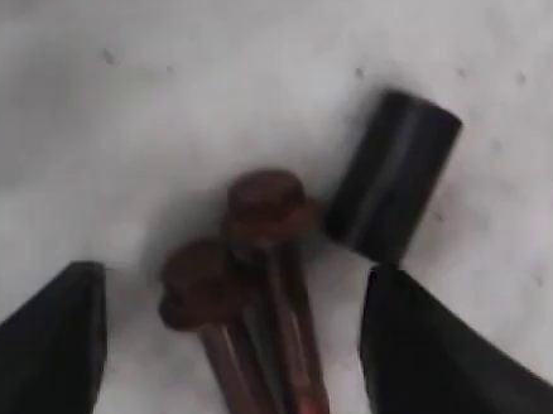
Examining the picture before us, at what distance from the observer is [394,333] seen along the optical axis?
0.104 metres

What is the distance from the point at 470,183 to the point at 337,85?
45mm

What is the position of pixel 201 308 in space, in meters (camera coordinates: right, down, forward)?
(-0.014, 0.019, 0.119)

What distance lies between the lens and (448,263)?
16.3 centimetres

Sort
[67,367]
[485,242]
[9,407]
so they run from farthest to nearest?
[485,242] > [67,367] > [9,407]

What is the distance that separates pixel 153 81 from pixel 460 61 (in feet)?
0.247

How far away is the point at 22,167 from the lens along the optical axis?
0.394 feet

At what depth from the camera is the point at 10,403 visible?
0.071 metres

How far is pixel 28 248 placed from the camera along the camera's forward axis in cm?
12.4

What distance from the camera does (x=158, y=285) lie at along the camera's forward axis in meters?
0.136

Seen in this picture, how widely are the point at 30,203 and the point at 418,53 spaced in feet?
0.306

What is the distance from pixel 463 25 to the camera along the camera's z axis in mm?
150

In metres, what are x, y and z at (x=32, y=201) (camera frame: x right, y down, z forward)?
(-0.049, -0.001, 0.122)

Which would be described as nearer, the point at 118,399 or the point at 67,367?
the point at 67,367

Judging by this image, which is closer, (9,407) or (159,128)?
(9,407)

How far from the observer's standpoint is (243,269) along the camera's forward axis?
129 millimetres

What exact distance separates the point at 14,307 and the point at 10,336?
0.141 feet

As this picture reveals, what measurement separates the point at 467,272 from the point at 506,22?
0.207 ft

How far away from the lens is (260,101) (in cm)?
13.5

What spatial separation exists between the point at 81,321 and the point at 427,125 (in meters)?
0.080

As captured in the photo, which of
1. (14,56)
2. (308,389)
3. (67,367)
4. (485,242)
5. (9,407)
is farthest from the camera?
(485,242)

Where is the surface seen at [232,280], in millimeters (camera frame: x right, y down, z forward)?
(-9, 14, 123)

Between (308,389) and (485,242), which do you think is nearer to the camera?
(308,389)
